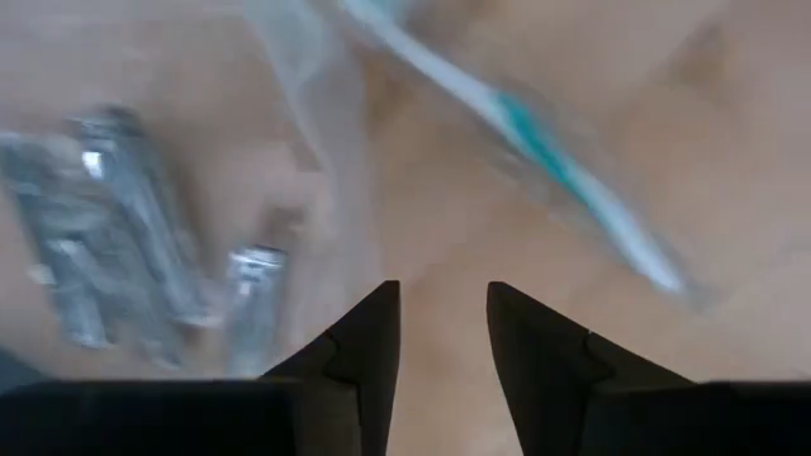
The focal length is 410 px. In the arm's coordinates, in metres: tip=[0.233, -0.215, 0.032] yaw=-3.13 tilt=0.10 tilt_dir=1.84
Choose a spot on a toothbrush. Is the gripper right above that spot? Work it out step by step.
Toothbrush: at (499, 108)
Spot straight below the gripper: (433, 230)
Gap right in the picture ≈ 0.020 m
Gap up in the picture ≈ 0.044 m
Picture right, in the arm's axes = (cos(yaw), sin(yaw)) = (cos(-3.13), sin(-3.13)) = (-1.000, -0.012)
Picture up, in the arm's axes = (-sin(yaw), cos(yaw)) = (0.012, -1.000)
Move = gap right × picture right + gap up × picture up = 0.020 × (-1.000, -0.012) + 0.044 × (0.012, -1.000) = (-0.019, -0.044) m
New position = tip + move = (0.233, -0.215) + (-0.019, -0.044) = (0.214, -0.259) m
Distance to move = √((-0.019)² + (-0.044)²) = 0.048 m
Lined up (within 0.02 m)? 0.048 ≥ 0.02, so no
